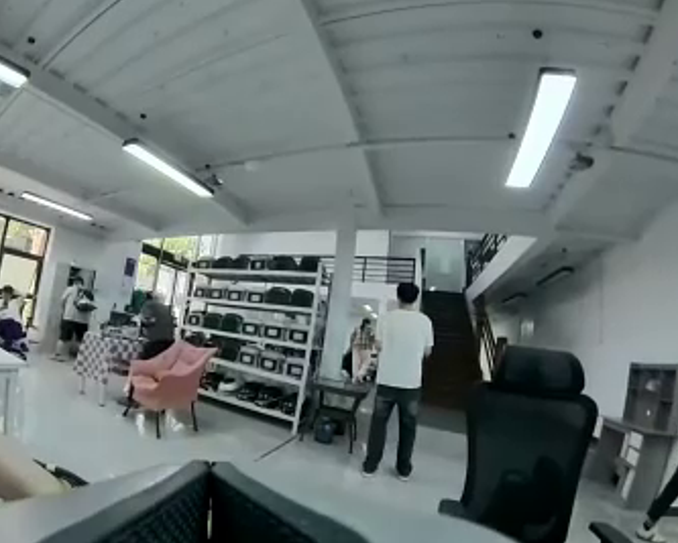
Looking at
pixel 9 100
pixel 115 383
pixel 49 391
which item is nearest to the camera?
pixel 9 100

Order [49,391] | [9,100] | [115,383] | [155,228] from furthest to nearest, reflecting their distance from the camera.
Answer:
[155,228] → [115,383] → [49,391] → [9,100]

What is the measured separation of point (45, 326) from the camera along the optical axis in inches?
133.93

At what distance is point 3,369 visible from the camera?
686 millimetres

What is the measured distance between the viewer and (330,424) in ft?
10.013

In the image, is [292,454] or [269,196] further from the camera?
[269,196]

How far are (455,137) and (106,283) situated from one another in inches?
204.05

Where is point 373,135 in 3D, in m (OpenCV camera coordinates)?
(0.333, -1.142, 2.679)

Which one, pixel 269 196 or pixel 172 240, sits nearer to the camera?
pixel 269 196

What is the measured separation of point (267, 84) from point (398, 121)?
40.49 inches

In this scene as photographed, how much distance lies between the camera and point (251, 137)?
268.3 cm

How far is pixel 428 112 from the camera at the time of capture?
236.7cm

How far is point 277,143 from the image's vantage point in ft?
9.168

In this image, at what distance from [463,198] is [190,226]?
362.4 cm

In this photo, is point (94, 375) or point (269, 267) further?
point (269, 267)

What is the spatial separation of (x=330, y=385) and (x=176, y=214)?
352.2 cm

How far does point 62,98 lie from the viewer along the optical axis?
1.600m

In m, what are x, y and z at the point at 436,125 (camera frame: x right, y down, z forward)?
(0.811, -1.135, 2.496)

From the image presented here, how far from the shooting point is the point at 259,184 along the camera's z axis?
11.580ft

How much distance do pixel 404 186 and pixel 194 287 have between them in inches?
113.86

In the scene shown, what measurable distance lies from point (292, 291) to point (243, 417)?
1.552 meters

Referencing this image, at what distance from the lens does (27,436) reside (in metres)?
1.305

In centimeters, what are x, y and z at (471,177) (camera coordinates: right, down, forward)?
(132.7, -91.3, 318.5)
